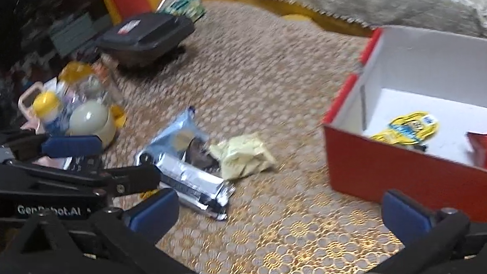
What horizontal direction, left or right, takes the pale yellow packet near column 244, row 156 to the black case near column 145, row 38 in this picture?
Left

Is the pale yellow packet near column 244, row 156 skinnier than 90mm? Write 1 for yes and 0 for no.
1

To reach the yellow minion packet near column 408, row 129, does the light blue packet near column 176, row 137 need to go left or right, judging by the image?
Right

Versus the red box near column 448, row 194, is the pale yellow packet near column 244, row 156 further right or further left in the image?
Left

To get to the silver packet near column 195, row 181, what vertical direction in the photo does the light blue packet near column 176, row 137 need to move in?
Down

